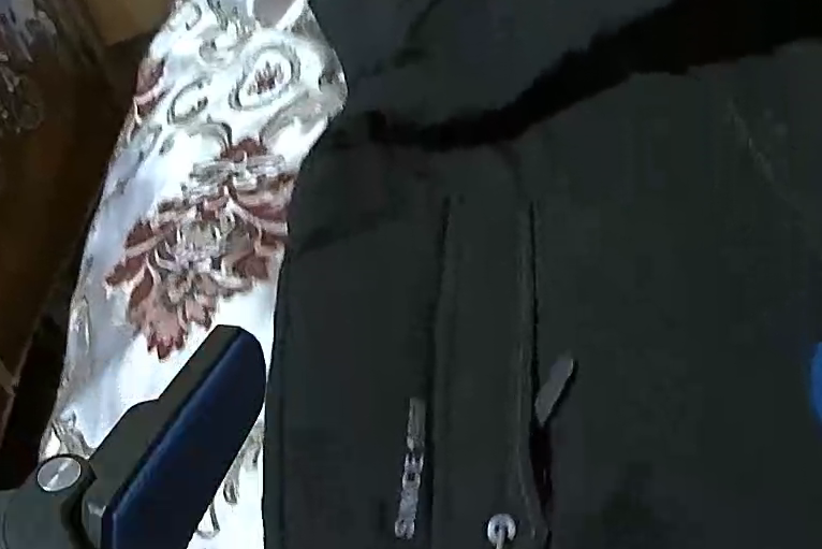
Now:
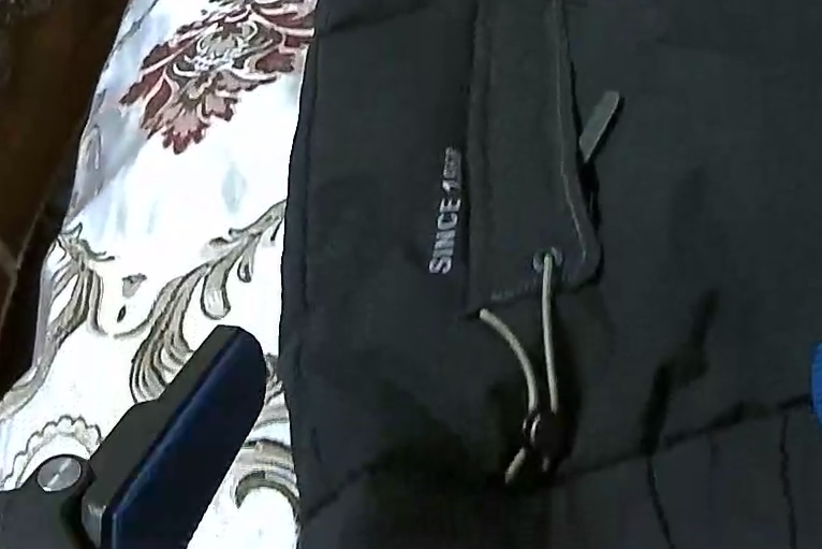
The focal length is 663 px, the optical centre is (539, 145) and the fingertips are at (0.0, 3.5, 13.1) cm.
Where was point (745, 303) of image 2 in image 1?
out of view
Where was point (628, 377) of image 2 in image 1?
out of view
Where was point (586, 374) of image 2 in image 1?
out of view
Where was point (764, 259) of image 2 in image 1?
out of view
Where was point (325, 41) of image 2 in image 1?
[296, 261]
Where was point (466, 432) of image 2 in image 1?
out of view
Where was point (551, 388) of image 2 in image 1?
out of view
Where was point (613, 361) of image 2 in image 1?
out of view
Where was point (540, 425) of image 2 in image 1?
out of view
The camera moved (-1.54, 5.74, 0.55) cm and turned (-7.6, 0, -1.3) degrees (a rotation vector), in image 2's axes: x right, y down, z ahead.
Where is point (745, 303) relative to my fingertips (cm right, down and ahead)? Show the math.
Match in image 1: out of view, so can't triangulate
Depth: about 14.5 cm
Right of the camera: about 4.8 cm
Down from the camera: about 3.6 cm
From the fingertips = (right, down, depth) - fingertips = (4.8, 3.6, 14.5) - (0.0, 3.5, 13.1) = (4.8, 0.1, 1.4) cm
Between the fingers? maybe
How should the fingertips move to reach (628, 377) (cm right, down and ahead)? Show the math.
Match in image 1: out of view, so can't triangulate
Depth: about 14.0 cm
Right of the camera: about 2.0 cm
Down from the camera: about 5.1 cm
From the fingertips = (right, down, depth) - fingertips = (2.0, 5.1, 14.0) - (0.0, 3.5, 13.1) = (2.0, 1.6, 0.9) cm
Between the fingers? no
